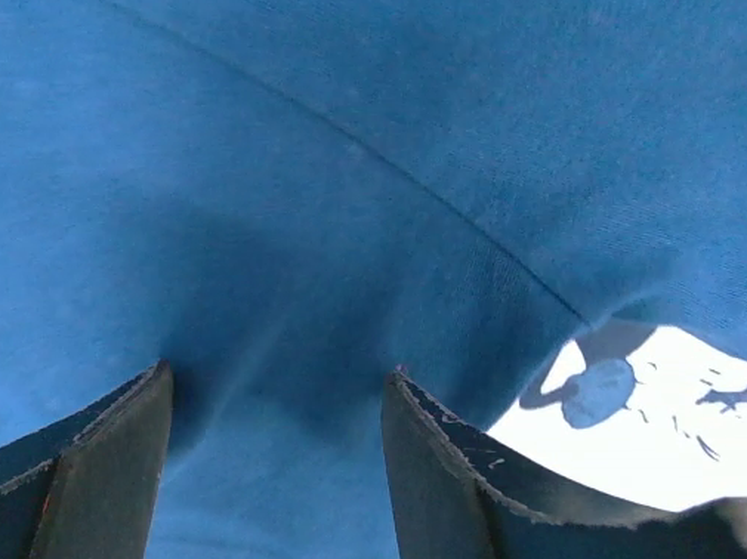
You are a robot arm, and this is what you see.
- sideways move needed to align with the blue cloth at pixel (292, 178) (mm)?
- 4 mm to the right
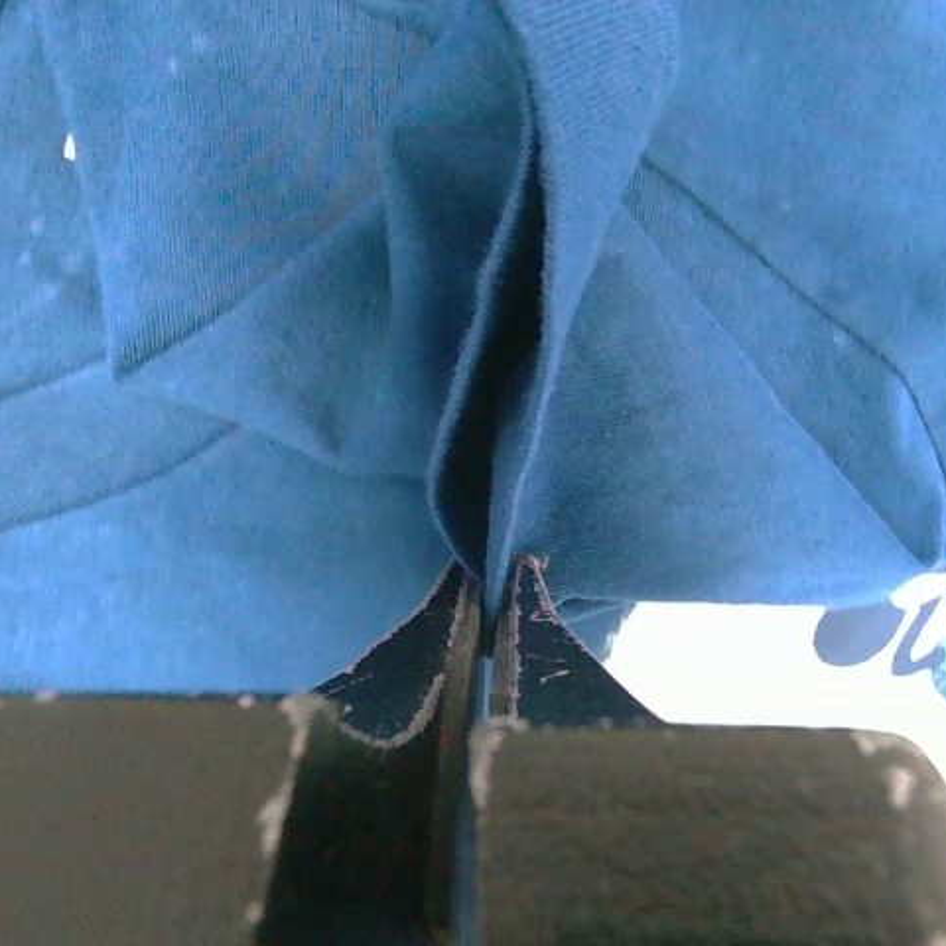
- sideways move needed to align with the navy cloth at pixel (688, 300) (mm)?
- 34 mm to the right
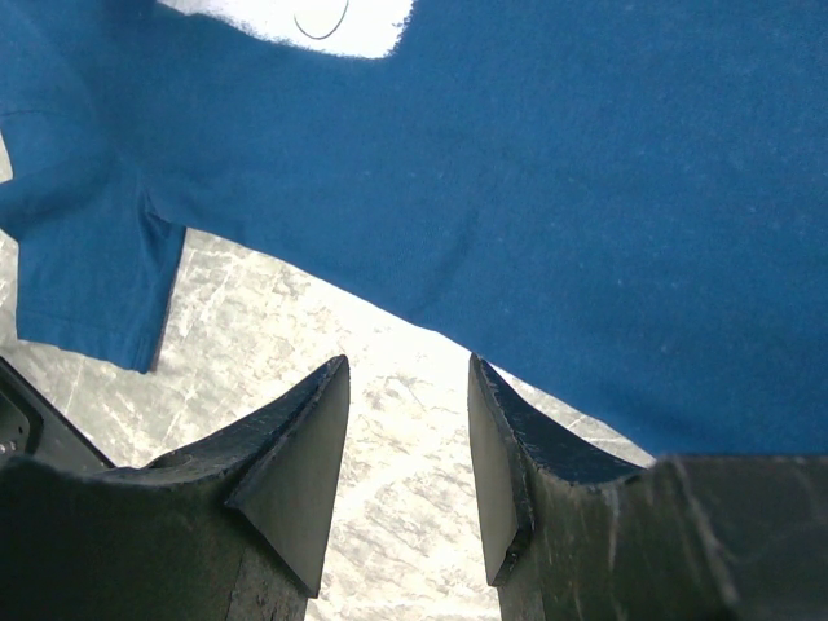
- sideways move needed to align with the navy cloth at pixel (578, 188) (mm)?
- 73 mm to the right
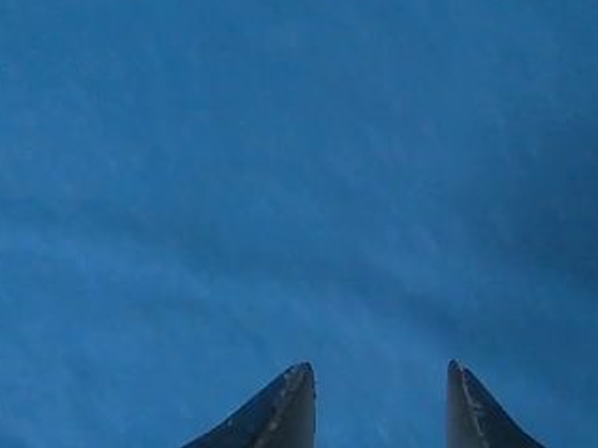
- sideways move needed to align with the navy cloth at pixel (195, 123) (mm)?
- 49 mm to the left
